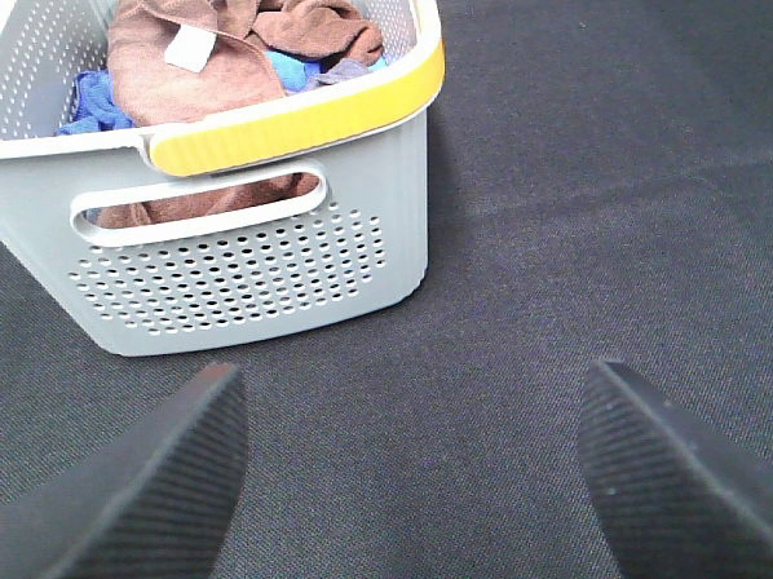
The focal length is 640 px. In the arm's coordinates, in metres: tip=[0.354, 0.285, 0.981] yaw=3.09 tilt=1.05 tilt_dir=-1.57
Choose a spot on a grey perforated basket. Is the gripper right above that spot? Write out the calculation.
Grey perforated basket: pixel (260, 270)
Where the gripper would land: below the picture
Gap right in the picture ≈ -0.097 m
Gap up in the picture ≈ 0.166 m
Picture right, in the arm's axes = (cos(yaw), sin(yaw)) = (cos(3.09), sin(3.09)) = (-0.999, 0.052)
Picture up, in the arm's axes = (-sin(yaw), cos(yaw)) = (-0.052, -0.999)
Move = gap right × picture right + gap up × picture up = -0.097 × (-0.999, 0.052) + 0.166 × (-0.052, -0.999) = (0.088, -0.171) m
New position = tip + move = (0.354, 0.285) + (0.088, -0.171) = (0.442, 0.114) m
Distance to move = √(0.088² + (-0.171)²) = 0.192 m
Lined up (within 0.02 m)? 0.192 ≥ 0.02, so no
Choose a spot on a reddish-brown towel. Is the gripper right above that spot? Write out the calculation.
Reddish-brown towel: pixel (195, 49)
Where the gripper would land: below the picture
Gap right in the picture ≈ -0.164 m
Gap up in the picture ≈ 0.348 m
Picture right, in the arm's axes = (cos(yaw), sin(yaw)) = (cos(3.09), sin(3.09)) = (-0.999, 0.052)
Picture up, in the arm's axes = (-sin(yaw), cos(yaw)) = (-0.052, -0.999)
Move = gap right × picture right + gap up × picture up = -0.164 × (-0.999, 0.052) + 0.348 × (-0.052, -0.999) = (0.146, -0.356) m
New position = tip + move = (0.354, 0.285) + (0.146, -0.356) = (0.500, -0.071) m
Distance to move = √(0.146² + (-0.356)²) = 0.385 m
Lined up (within 0.02 m)? 0.385 ≥ 0.02, so no
